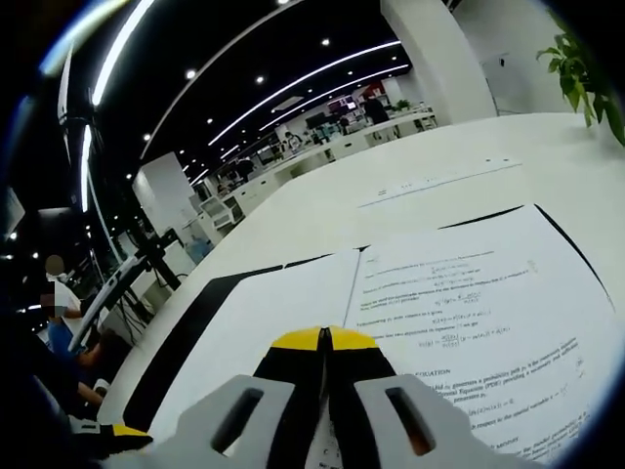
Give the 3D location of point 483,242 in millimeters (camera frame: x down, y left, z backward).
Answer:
(2, -125, -121)

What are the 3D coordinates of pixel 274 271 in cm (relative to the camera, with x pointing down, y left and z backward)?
(4.1, 5.9, -25.9)

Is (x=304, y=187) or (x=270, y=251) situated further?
(x=304, y=187)

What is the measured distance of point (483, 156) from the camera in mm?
262

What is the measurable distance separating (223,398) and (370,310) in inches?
4.19

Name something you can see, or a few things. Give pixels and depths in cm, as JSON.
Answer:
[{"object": "printed page", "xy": [468, 293], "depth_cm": 9.8}]

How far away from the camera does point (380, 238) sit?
21.1 centimetres

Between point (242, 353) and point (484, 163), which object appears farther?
point (484, 163)

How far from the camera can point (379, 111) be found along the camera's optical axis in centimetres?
357.4

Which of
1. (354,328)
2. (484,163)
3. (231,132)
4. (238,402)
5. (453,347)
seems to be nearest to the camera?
(238,402)

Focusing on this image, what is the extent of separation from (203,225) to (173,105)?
7.021 ft

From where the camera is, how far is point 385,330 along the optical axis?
11.1cm

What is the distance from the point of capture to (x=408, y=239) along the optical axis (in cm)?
17.4

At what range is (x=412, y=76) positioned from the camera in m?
4.488

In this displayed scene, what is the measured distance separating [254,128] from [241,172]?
1.701 m

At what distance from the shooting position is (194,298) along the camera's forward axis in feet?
1.009

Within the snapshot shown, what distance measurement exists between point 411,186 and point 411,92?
6.964 metres

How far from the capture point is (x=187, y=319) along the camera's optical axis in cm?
25.2
